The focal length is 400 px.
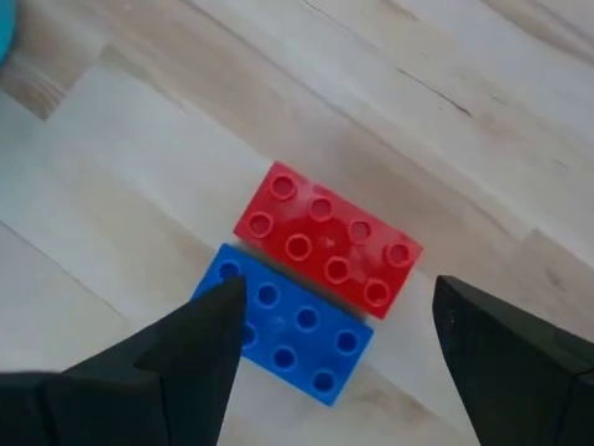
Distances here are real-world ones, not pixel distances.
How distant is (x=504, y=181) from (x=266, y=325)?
114mm

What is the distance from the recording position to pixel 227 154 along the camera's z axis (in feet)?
0.553

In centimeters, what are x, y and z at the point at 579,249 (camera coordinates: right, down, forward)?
(11.9, 1.1, 16.4)

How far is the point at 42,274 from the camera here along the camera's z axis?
0.166 m

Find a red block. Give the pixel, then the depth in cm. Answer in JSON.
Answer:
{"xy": [328, 253], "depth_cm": 14.3}

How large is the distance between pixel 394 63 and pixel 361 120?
29mm

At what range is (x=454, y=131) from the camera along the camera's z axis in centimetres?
16.8

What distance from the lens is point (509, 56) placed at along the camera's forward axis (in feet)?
0.558

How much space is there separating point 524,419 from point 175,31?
0.182m

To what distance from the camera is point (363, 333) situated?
0.142 metres

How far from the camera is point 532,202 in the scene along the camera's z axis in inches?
6.51

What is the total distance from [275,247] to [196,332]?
0.074 metres

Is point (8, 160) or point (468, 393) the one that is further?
point (8, 160)

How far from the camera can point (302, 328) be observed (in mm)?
141

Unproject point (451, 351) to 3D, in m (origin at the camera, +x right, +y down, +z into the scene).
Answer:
(0.037, 0.031, 0.094)

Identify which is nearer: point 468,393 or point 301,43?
point 468,393

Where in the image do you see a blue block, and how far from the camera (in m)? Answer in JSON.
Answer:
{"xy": [297, 333], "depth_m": 0.141}

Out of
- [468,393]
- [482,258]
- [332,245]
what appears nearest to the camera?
[468,393]

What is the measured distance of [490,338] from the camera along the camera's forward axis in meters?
0.077
